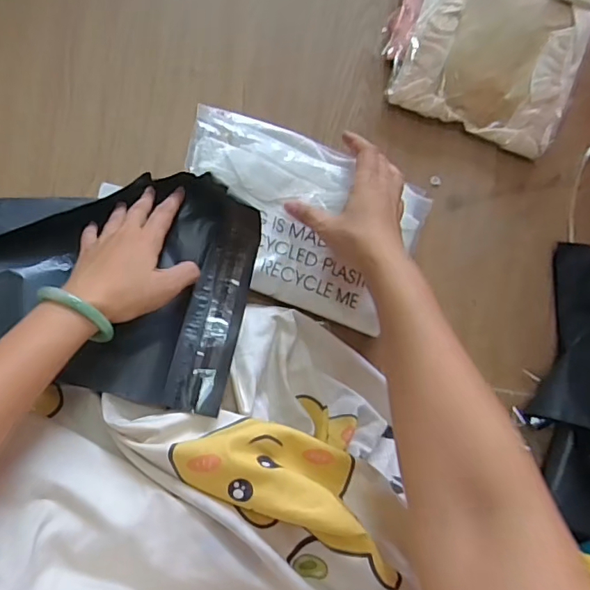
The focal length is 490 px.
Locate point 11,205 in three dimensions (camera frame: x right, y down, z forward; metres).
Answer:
(-0.282, -0.089, 0.451)

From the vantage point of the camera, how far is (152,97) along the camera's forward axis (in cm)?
54.4

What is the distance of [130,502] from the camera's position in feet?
1.178

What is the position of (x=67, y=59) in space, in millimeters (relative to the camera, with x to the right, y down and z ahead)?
(-250, -253, 520)

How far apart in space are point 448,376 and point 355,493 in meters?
0.139

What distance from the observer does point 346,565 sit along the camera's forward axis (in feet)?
1.302

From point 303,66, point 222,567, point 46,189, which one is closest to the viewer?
point 222,567

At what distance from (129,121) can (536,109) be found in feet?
1.513

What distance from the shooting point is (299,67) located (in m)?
0.602

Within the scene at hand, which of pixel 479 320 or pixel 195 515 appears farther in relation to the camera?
pixel 479 320

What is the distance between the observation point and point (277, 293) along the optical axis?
0.533m

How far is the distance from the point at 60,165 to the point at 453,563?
1.611 feet

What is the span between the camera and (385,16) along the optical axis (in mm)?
631

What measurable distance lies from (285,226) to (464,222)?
0.732ft

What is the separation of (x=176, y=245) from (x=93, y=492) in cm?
23.7

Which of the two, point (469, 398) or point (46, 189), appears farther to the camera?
point (46, 189)

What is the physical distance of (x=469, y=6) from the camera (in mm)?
639

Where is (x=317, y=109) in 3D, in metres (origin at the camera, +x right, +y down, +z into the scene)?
(0.015, -0.205, 0.601)

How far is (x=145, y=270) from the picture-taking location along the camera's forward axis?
396 mm

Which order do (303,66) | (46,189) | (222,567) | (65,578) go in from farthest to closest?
(303,66) → (46,189) → (222,567) → (65,578)

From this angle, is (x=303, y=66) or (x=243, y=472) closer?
(x=243, y=472)

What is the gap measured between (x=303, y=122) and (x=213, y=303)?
26.0 cm

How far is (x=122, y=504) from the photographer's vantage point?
14.04 inches
